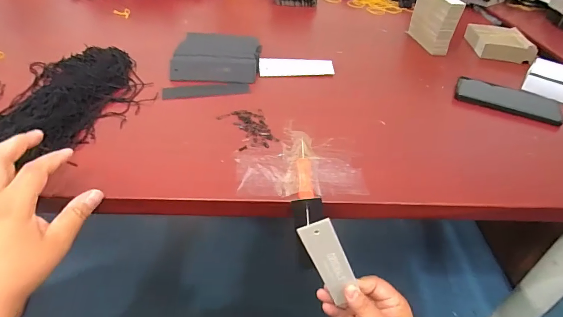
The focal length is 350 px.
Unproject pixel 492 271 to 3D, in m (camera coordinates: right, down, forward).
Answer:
(0.736, 0.394, 1.179)

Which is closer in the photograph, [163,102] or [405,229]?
[163,102]

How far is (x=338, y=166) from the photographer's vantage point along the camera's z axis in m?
0.42

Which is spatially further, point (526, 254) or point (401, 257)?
point (401, 257)

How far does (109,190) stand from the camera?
381 mm

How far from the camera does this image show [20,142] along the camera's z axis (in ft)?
1.13

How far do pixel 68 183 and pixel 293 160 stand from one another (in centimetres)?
23.7

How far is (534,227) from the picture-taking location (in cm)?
91.9

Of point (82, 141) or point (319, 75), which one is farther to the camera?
point (319, 75)

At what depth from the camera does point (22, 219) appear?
315 millimetres

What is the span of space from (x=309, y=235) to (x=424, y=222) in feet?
3.40

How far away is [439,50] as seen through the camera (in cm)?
67.0

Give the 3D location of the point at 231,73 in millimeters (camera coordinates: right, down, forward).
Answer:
(-78, -136, 563)

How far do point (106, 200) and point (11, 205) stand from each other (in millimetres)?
75

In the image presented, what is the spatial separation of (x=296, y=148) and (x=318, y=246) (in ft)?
0.45

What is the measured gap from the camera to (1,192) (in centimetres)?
32.0

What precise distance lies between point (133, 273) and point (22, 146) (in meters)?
0.78

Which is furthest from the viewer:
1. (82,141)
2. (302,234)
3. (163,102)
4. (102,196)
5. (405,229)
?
(405,229)

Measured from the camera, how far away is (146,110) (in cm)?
49.7

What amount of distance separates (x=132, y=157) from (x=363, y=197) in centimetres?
26.8

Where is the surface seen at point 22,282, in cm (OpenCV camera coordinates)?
(-20.7, 9.9, 31.0)

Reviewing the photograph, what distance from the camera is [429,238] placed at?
1211 millimetres

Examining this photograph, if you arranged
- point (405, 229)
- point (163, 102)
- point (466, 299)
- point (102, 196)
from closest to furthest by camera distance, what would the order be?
point (102, 196), point (163, 102), point (466, 299), point (405, 229)
